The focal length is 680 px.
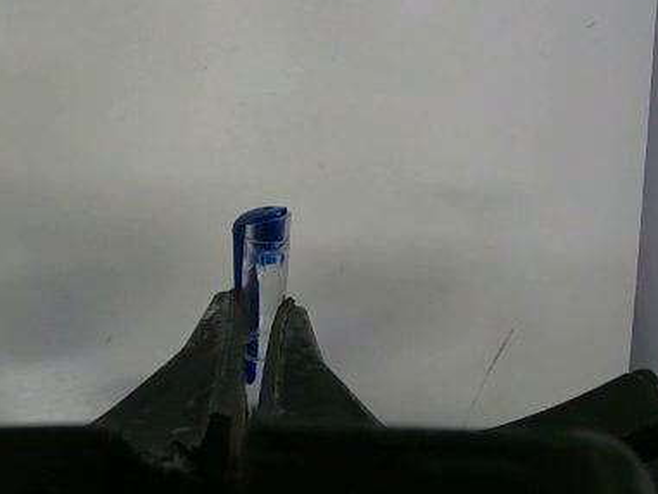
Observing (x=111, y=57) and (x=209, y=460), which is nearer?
(x=209, y=460)

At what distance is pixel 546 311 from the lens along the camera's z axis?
55.9 centimetres

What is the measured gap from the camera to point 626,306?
661mm

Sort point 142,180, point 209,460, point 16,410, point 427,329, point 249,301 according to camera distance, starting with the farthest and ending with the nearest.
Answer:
point 427,329
point 142,180
point 16,410
point 249,301
point 209,460

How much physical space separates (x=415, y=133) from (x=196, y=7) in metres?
0.169

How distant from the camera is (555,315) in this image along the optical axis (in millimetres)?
570

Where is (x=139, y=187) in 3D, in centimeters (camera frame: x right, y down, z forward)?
(-8.6, -2.7, 30.3)

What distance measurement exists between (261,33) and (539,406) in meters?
0.387

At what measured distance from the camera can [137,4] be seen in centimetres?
29.5

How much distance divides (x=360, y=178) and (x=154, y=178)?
0.439 ft

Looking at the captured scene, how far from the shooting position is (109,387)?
0.990 ft

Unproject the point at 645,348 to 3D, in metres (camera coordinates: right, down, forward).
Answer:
(0.326, 0.104, 0.717)

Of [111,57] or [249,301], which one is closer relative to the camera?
[249,301]

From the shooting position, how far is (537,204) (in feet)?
1.759

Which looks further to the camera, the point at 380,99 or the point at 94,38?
the point at 380,99

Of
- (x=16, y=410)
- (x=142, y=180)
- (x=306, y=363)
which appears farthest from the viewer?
(x=142, y=180)

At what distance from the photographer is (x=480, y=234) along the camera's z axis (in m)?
0.487

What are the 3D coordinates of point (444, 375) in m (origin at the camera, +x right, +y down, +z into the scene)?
(0.079, 0.089, 0.473)

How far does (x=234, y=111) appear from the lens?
334 mm

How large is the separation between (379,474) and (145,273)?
0.289m

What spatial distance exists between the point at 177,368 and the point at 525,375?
1.600ft

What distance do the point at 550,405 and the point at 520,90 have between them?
26.1cm

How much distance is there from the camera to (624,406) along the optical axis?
0.187 m
